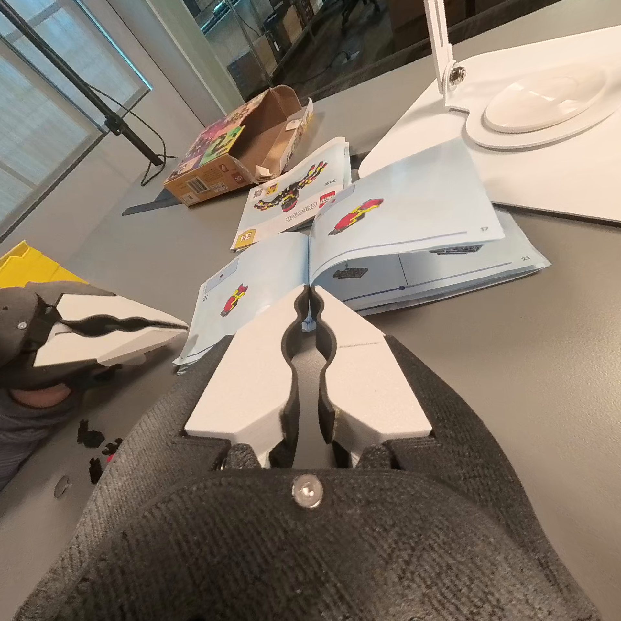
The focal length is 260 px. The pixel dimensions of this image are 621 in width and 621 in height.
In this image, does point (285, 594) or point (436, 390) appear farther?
point (436, 390)

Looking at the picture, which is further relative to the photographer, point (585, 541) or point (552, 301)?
point (552, 301)

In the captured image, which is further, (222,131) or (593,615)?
(222,131)

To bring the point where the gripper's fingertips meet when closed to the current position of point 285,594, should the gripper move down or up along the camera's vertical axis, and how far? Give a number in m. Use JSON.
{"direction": "down", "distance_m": 0.056}

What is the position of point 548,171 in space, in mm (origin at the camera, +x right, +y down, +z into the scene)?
(140, -82, 154)

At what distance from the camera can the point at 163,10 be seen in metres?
2.373

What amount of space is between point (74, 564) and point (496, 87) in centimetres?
33.0

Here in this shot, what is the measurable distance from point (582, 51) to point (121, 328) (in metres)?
0.410

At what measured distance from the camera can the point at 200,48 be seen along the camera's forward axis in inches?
103.32

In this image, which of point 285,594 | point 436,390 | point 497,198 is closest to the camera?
point 285,594

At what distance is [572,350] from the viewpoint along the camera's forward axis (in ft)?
0.368

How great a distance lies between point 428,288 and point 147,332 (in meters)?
0.213

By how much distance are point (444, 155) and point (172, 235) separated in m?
0.386

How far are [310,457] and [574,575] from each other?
104 mm

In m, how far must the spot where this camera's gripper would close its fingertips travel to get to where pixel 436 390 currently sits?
0.094

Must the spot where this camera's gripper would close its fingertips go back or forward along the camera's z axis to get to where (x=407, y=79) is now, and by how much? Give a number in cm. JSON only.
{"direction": "forward", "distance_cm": 14.1}

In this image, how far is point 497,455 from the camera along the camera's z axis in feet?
0.196

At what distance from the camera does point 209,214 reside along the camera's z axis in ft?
1.224

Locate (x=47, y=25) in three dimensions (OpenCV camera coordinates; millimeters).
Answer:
(-2096, -2269, 2076)

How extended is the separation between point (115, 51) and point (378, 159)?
3642 mm

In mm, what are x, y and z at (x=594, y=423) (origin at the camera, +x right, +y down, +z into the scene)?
(108, 43, 99)

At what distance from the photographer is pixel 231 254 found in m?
0.290

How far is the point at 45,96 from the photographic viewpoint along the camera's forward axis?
2.109 metres

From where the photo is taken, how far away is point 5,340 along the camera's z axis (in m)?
0.192

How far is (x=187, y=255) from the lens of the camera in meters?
0.343

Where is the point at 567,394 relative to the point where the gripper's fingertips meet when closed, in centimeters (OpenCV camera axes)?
(10.5, 4.8, -4.7)

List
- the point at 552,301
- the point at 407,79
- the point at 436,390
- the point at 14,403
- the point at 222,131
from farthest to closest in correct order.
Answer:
1. the point at 222,131
2. the point at 407,79
3. the point at 14,403
4. the point at 552,301
5. the point at 436,390
